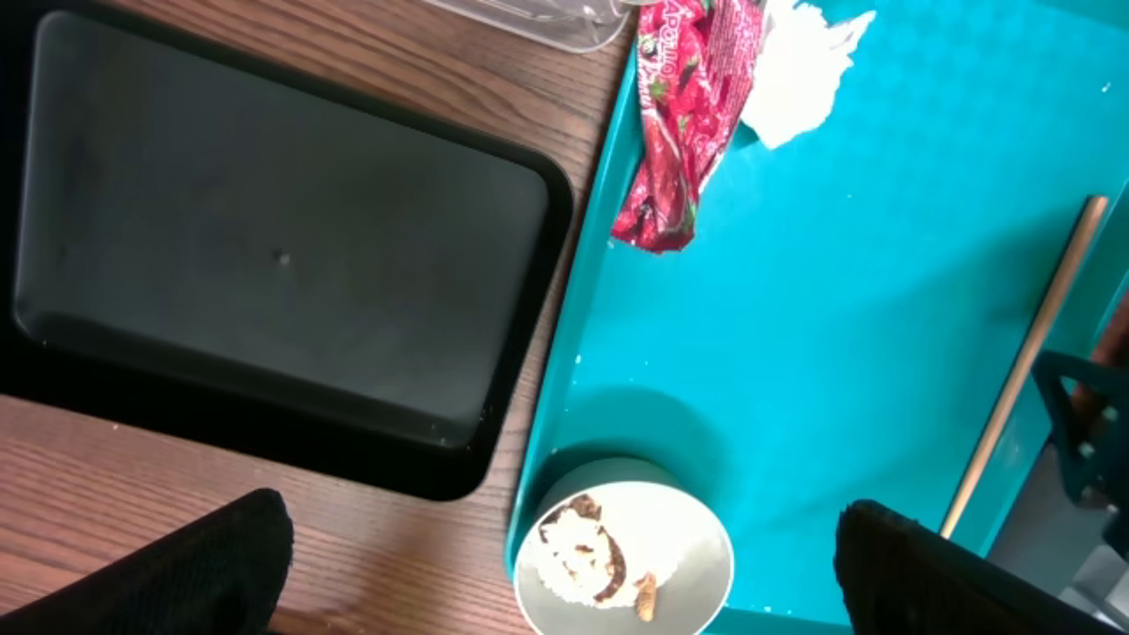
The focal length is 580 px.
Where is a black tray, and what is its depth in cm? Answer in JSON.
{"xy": [284, 244], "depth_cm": 29.5}
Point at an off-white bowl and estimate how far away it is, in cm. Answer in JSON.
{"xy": [621, 482], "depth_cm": 30.8}
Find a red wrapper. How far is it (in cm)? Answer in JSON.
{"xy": [699, 34], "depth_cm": 25.3}
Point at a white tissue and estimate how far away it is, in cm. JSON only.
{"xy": [808, 46], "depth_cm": 25.1}
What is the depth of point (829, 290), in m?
0.322
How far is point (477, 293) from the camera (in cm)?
31.0
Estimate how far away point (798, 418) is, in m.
0.345
